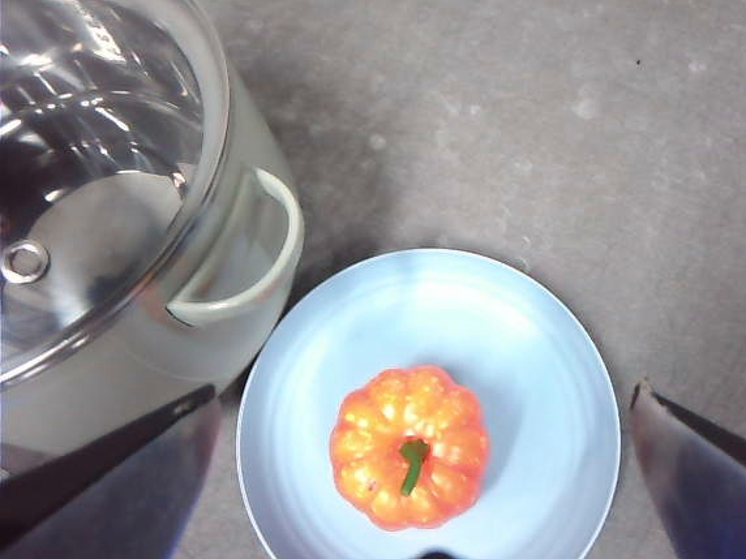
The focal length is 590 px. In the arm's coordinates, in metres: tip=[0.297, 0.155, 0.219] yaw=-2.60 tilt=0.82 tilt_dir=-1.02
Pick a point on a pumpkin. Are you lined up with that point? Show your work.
Pumpkin: pixel (407, 447)
Going straight down, the gripper lands at: (428, 486)
Offset right in the image ≈ -0.010 m
Offset up in the image ≈ 0.016 m
Image right, in the arm's axes = (cos(yaw), sin(yaw)) = (cos(-2.60), sin(-2.60)) = (-0.857, -0.516)
Image up, in the arm's axes = (-sin(yaw), cos(yaw)) = (0.516, -0.857)
Move = offset right × image right + offset up × image up = -0.010 × (-0.857, -0.516) + 0.016 × (0.516, -0.857) = (0.017, -0.009) m
Target = tip + move = (0.297, 0.155) + (0.017, -0.009) = (0.314, 0.146) m
Length of the move = √(0.017² + (-0.009)²) = 0.019 m
Lined up (within 0.02 m)? 0.019 < 0.02, so yes
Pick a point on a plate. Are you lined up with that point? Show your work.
Plate: pixel (522, 343)
Going straight down, the gripper lands at: (428, 486)
Offset right in the image ≈ 0.054 m
Offset up in the image ≈ 0.086 m
Image right, in the arm's axes = (cos(yaw), sin(yaw)) = (cos(-2.60), sin(-2.60)) = (-0.857, -0.516)
Image up, in the arm's axes = (-sin(yaw), cos(yaw)) = (0.516, -0.857)
Move = offset right × image right + offset up × image up = 0.054 × (-0.857, -0.516) + 0.086 × (0.516, -0.857) = (-0.002, -0.102) m
Target = tip + move = (0.297, 0.155) + (-0.002, -0.102) = (0.295, 0.053) m
Length of the move = √((-0.002)² + (-0.102)²) = 0.102 m
Lined up (within 0.02 m)? 0.102 ≥ 0.02, so no
